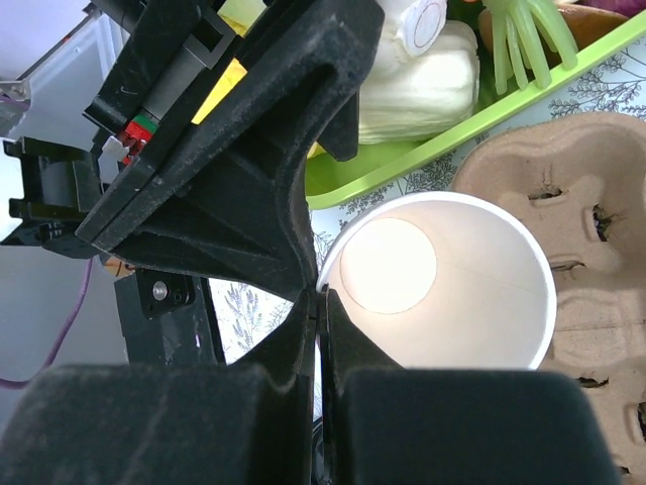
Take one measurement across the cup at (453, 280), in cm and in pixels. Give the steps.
True span ≈ 8.5 cm
Edges: (319, 279), (553, 281)
Span in pixels = √((553 − 319)² + (281 − 279)²) = 234 px
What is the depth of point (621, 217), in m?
0.21
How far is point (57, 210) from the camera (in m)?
0.30
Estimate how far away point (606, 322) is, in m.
0.18
